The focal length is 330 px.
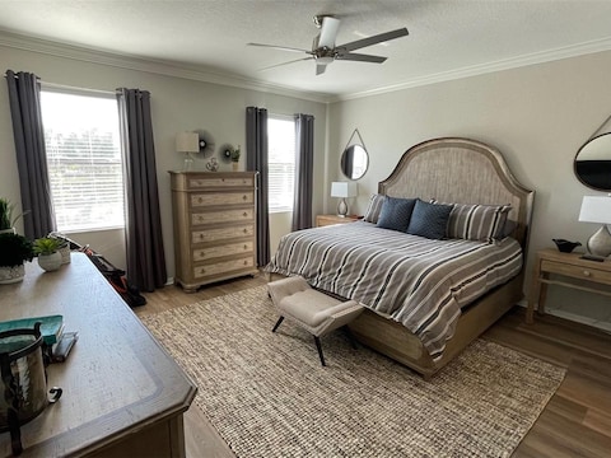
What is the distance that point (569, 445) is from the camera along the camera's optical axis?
1.84m

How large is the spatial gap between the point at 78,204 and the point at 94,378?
3.13m

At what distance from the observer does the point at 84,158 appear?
336 cm

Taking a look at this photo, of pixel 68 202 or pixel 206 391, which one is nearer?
pixel 206 391

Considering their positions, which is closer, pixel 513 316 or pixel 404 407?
pixel 404 407

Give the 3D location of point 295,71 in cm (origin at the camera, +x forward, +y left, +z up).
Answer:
(389, 12, 183)

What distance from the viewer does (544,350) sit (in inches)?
109

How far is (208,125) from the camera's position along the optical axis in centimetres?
408

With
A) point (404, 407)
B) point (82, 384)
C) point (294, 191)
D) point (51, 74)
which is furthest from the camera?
point (294, 191)

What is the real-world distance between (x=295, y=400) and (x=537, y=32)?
11.1 ft

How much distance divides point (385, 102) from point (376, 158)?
0.76m

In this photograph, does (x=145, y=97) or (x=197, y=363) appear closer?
(x=197, y=363)

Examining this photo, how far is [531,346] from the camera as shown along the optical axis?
9.29 feet

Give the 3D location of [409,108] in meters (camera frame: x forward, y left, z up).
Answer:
(4.40, -1.34, 1.56)

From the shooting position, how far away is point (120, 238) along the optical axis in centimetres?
368

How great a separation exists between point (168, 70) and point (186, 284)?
240cm

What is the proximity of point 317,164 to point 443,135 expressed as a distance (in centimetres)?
202

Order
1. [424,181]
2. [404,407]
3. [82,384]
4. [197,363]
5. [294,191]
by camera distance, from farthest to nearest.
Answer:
[294,191] > [424,181] > [197,363] > [404,407] > [82,384]

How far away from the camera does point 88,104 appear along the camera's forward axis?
3.31 meters

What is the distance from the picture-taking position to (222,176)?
3863 millimetres

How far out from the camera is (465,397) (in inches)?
86.3

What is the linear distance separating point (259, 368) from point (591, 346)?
8.94ft

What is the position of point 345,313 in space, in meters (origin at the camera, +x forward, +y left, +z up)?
(2.44, -0.29, -0.61)
